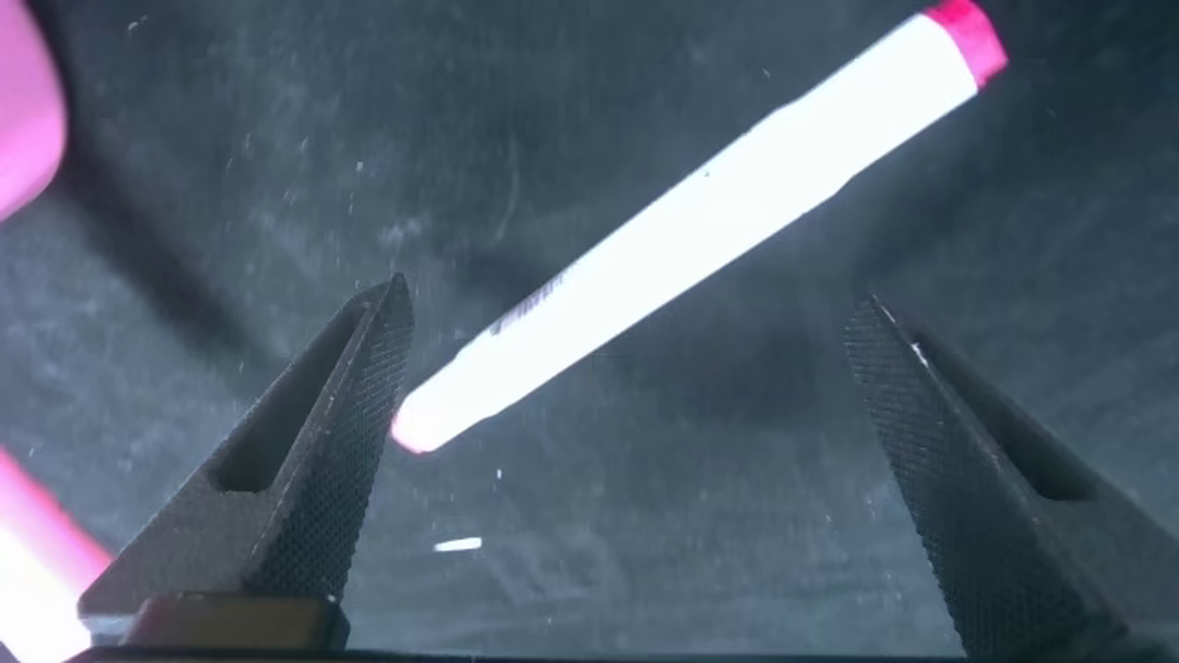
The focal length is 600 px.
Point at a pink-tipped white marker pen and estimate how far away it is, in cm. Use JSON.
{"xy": [923, 70], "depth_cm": 9.4}
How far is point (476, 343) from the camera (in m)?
0.146
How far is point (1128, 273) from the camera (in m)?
0.123
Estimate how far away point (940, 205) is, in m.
0.116
